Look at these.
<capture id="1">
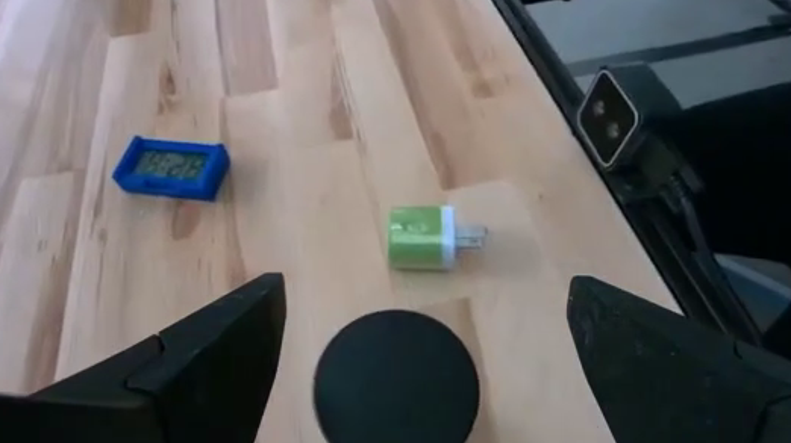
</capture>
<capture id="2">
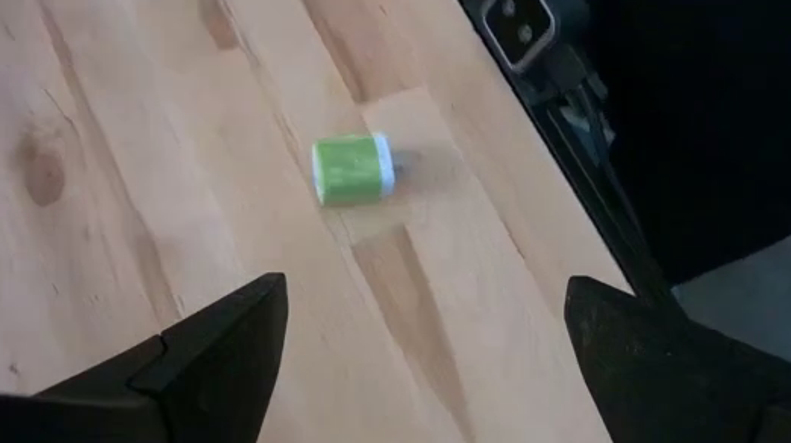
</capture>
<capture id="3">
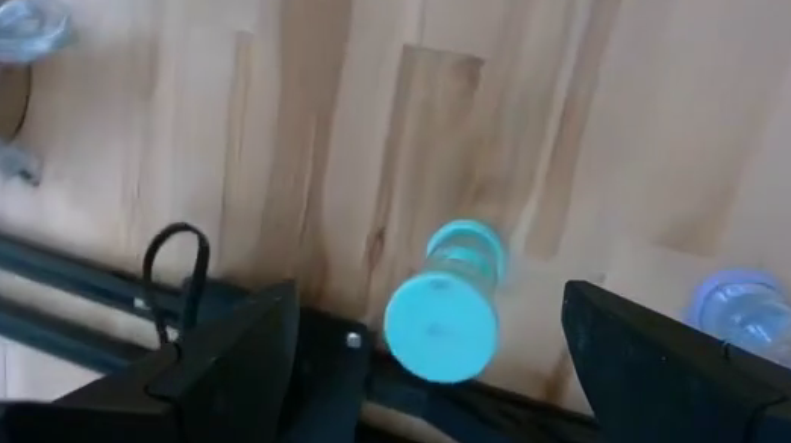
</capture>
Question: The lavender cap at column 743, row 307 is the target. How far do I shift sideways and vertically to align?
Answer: right: 16 centimetres / down: 6 centimetres

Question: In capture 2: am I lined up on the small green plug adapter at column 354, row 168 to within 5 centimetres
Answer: yes

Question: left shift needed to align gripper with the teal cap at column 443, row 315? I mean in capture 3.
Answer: no

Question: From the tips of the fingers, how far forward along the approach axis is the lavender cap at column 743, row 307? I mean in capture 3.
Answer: 10 centimetres

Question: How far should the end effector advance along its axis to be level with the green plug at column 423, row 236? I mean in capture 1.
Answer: 13 centimetres

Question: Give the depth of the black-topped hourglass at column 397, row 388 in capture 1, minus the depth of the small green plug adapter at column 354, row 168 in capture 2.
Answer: -9 centimetres

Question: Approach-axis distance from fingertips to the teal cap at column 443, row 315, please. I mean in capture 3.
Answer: 6 centimetres

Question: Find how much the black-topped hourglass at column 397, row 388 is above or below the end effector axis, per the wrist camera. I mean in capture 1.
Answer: down: 3 centimetres

